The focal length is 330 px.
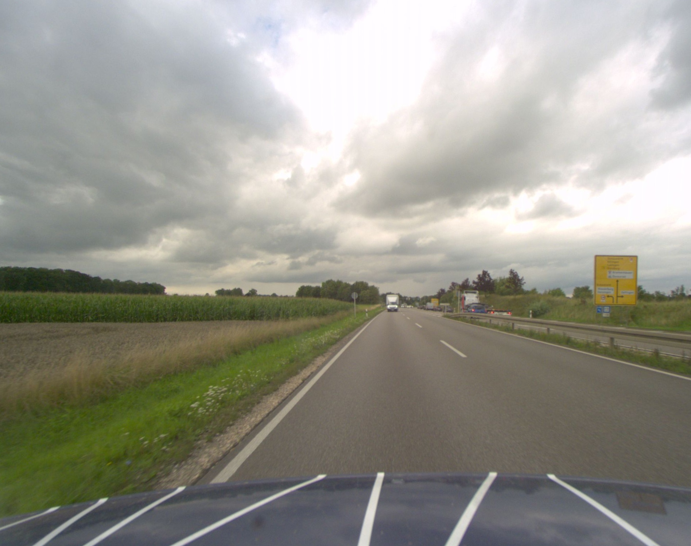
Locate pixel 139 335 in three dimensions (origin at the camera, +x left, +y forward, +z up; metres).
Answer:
(8.82, 15.39, -2.78)

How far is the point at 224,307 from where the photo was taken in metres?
27.3

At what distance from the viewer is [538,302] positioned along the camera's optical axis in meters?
39.7

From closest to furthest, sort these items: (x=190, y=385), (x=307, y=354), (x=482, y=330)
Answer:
(x=190, y=385), (x=307, y=354), (x=482, y=330)

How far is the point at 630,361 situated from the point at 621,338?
0.85 metres

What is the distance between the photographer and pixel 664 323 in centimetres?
2299

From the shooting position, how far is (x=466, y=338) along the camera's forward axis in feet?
47.3

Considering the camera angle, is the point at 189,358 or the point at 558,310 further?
the point at 558,310

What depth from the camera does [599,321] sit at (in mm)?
28765

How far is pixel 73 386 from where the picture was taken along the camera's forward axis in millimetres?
6179

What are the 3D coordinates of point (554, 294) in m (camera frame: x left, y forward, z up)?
(-34.69, 51.25, -3.51)

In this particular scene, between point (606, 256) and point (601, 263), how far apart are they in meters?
0.83

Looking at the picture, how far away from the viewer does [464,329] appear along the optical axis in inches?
741

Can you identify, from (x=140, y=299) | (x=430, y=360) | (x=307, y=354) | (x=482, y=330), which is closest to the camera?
(x=430, y=360)

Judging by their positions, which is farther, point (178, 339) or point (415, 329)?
point (415, 329)

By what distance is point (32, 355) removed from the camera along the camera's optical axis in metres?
9.81

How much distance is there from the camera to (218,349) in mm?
11238

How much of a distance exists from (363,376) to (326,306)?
2720 centimetres

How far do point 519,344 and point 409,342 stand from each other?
4325 millimetres

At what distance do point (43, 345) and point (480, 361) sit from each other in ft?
47.1

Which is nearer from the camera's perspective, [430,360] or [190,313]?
[430,360]

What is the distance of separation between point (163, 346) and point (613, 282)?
3223cm

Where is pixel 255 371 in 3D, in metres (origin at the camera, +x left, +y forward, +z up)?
(2.21, 8.47, -2.51)
